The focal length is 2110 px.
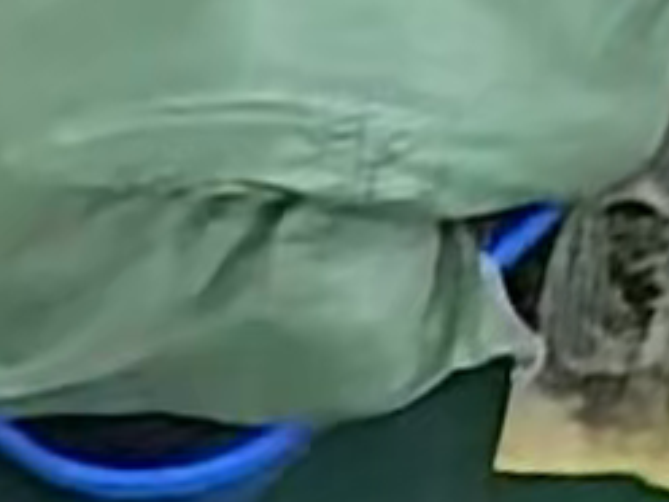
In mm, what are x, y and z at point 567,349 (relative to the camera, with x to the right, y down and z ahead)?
(158, 67, 1425)

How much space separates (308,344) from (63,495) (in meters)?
0.24

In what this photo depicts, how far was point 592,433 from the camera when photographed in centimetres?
146.7

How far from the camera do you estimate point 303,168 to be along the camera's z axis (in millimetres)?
1251

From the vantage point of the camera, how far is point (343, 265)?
4.225 ft

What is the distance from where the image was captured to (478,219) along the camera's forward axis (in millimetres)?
1365

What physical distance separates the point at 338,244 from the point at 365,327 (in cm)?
6.1

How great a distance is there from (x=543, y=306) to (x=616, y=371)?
0.254 ft

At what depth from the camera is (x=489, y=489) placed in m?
1.48

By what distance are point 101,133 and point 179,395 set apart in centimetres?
18.1

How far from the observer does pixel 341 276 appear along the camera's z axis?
1.29 metres

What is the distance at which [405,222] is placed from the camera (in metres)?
1.30

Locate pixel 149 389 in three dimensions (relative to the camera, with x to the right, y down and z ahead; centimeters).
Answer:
(-11.2, 8.5, 130.6)

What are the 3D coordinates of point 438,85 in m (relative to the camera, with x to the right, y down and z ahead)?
(0.068, -0.108, 1.387)

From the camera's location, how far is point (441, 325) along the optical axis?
132.5 cm

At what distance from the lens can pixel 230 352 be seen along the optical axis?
4.222ft
